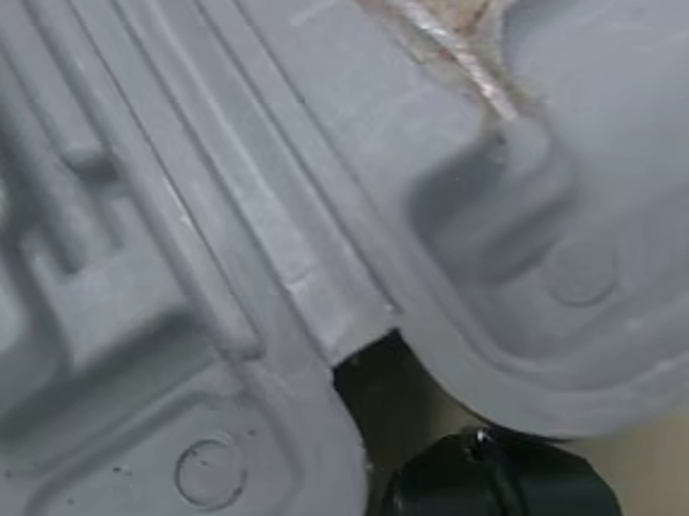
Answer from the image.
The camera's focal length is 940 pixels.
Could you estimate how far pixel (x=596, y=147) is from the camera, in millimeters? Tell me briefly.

In camera coordinates, pixel (x=596, y=147) has a depth of 111 mm.

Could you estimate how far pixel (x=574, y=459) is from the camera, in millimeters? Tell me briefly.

In camera coordinates, pixel (x=574, y=459) has a depth of 85 mm.

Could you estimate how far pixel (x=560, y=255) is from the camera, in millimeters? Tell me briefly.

In camera coordinates, pixel (x=560, y=255) has a depth of 105 mm.

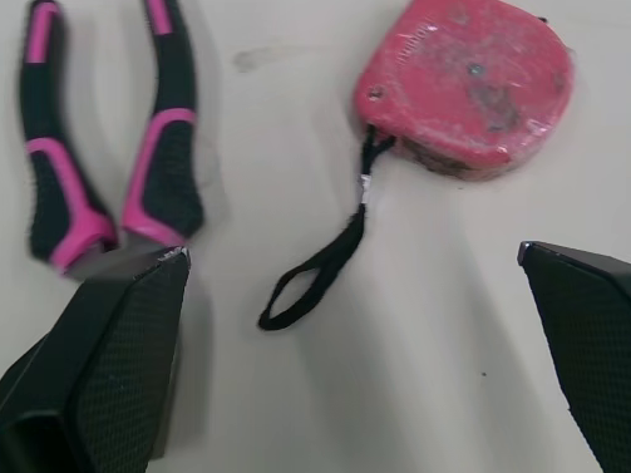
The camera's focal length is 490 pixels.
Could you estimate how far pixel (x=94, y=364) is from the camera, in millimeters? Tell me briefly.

In camera coordinates, pixel (x=94, y=364) has a depth of 61 mm.

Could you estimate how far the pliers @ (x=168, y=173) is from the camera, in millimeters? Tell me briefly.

In camera coordinates, the pliers @ (x=168, y=173) has a depth of 144 mm.

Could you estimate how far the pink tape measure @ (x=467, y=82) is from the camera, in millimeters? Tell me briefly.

In camera coordinates, the pink tape measure @ (x=467, y=82) has a depth of 152 mm.

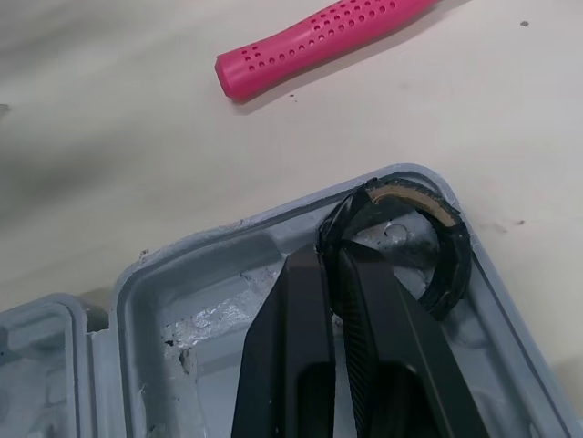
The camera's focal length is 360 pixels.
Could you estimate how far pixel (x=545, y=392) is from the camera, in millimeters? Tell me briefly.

In camera coordinates, pixel (x=545, y=392) has a depth of 95 mm.

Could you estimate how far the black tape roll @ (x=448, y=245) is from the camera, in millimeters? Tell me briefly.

In camera coordinates, the black tape roll @ (x=448, y=245) has a depth of 104 mm.

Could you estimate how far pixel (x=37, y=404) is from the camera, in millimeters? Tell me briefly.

In camera coordinates, pixel (x=37, y=404) has a depth of 136 mm.

